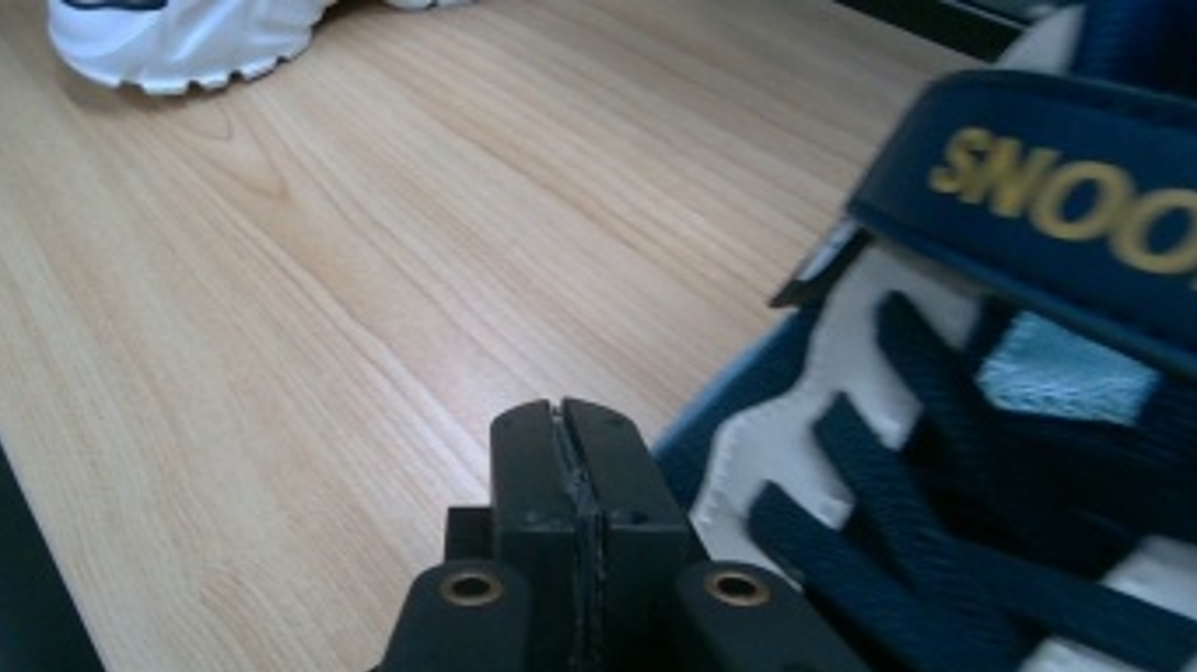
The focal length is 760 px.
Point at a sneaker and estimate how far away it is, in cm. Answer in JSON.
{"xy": [162, 43], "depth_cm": 24.7}
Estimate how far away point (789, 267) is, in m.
0.191
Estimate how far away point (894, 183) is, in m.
0.093
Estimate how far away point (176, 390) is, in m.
0.193
